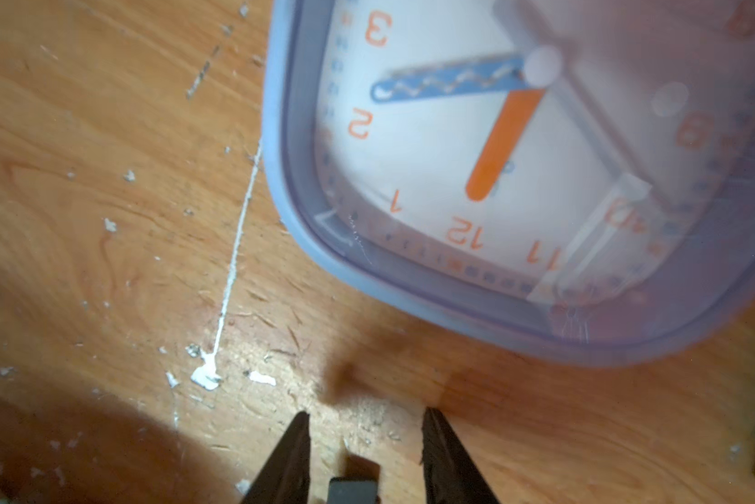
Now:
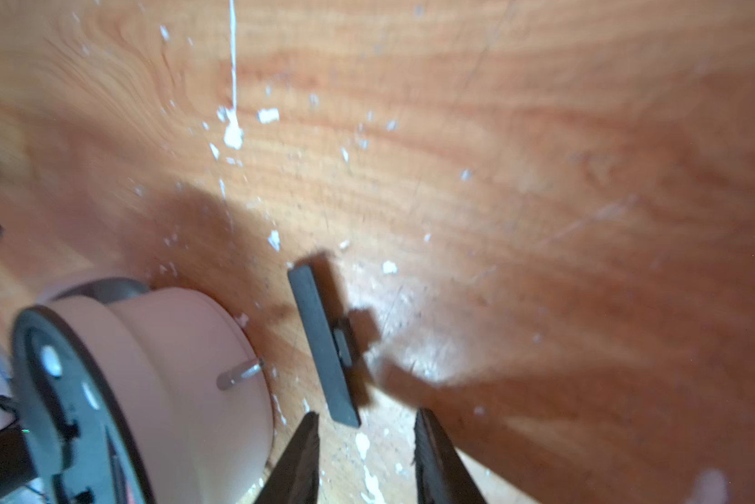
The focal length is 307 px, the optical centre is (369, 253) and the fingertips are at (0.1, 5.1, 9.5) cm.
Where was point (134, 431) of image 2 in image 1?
out of view
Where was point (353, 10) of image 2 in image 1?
[379, 340]
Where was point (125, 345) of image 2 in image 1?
out of view
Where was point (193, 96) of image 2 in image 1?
[149, 314]
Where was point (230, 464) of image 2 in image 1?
out of view
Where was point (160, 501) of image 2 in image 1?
out of view
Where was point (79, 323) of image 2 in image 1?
out of view
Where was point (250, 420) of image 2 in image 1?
out of view
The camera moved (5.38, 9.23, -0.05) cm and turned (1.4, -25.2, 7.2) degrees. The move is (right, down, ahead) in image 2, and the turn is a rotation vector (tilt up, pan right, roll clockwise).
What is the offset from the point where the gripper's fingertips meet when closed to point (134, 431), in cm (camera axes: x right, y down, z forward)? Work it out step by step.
In image 1: out of view, so can't triangulate
Depth by eye ≈ 9.2 cm
Right of the camera ≈ -7.0 cm
Down from the camera ≈ 5.0 cm
From the fingertips = (right, down, depth) - fingertips = (-7.0, 5.0, 9.2) - (0.1, 5.1, 9.5) = (-7.1, -0.1, -0.3) cm
Is that point where the fingertips would close? no
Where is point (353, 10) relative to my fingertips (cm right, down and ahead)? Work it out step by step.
In image 1: (379, 340)
Lens distortion: small
Without the rotation = (379, 340) rotated by (-1.4, 25.2, -7.2) degrees = (540, 349)
Shift in y = 349 - 10 = 339 px
Pixels from centre = 349 - 253 = 96 px
Depth = (focal length × move down - pixels from centre × move ahead) / shift = (307 × 9.23 - 96 × (-0.05)) / 339 = (2833.61 - (-4.8)) / 339 = 2838.41 / 339 = 8.4 cm
Right of the camera ≈ -0.4 cm
Down from the camera ≈ -6.1 cm
From the fingertips = (right, down, depth) - fingertips = (-0.4, -6.1, 8.4) - (0.1, 5.1, 9.5) = (-0.5, -11.2, -1.1) cm
Is that point where the fingertips would close? no
